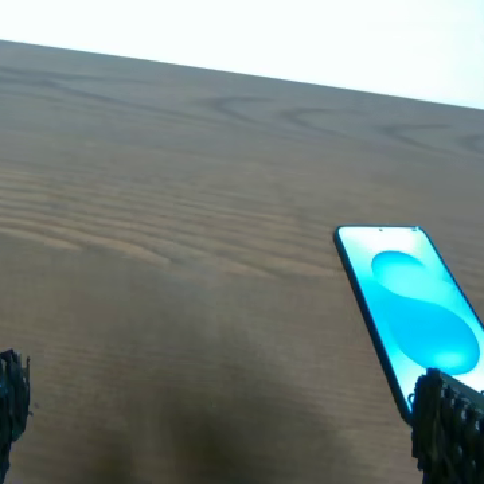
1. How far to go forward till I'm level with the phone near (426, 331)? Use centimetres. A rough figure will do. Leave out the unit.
15
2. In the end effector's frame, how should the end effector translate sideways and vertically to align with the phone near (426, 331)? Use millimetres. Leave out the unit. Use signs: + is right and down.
130, 97
